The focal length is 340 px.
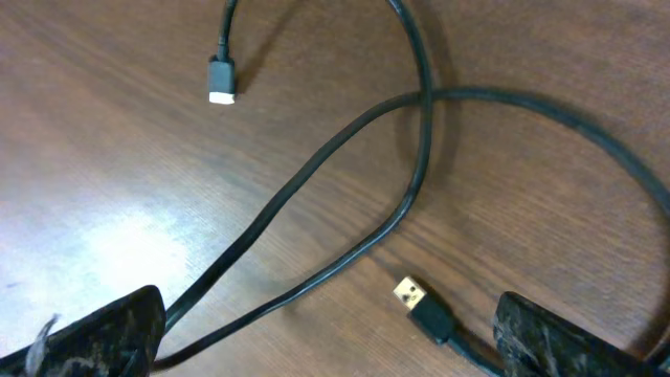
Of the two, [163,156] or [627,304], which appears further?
[163,156]

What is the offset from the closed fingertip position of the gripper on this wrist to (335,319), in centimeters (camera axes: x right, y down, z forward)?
(0.2, 3.6, 8.7)

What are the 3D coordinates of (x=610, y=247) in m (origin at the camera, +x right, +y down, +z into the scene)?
(0.118, 0.026, 0.143)

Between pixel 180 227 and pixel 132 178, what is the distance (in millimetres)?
57

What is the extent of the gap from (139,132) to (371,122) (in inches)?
6.68

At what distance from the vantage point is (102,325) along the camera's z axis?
0.234 feet

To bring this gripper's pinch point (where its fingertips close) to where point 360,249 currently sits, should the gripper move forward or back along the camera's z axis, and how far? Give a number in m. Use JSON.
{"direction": "forward", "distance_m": 0.083}

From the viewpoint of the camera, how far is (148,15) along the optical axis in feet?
0.816

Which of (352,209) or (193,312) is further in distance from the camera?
(193,312)

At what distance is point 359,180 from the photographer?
0.183 meters

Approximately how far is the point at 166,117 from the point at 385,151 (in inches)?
6.13

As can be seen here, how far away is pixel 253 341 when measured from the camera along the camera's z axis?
0.198m

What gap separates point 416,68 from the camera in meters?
0.177

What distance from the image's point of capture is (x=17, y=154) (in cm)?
29.0

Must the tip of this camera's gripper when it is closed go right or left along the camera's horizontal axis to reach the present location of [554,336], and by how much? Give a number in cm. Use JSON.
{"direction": "right", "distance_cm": 4.7}

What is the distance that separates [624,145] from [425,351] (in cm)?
12.8

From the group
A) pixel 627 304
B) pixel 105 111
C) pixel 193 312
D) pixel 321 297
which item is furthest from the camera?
pixel 105 111

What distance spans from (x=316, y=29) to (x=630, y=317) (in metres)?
0.206

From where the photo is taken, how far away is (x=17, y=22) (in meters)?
0.305

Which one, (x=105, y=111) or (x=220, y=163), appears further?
(x=105, y=111)

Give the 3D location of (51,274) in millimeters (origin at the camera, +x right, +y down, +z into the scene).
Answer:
(-219, 69, 263)

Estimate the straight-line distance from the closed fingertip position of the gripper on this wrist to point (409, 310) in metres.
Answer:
0.087

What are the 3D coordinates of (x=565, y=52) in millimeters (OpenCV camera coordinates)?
(107, -61, 154)

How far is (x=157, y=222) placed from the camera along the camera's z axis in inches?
9.07

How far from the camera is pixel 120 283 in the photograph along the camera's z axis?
0.238 metres

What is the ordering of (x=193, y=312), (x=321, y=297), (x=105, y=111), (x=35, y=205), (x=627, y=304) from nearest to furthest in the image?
(x=627, y=304), (x=321, y=297), (x=193, y=312), (x=105, y=111), (x=35, y=205)

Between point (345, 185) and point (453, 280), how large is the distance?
0.072 metres
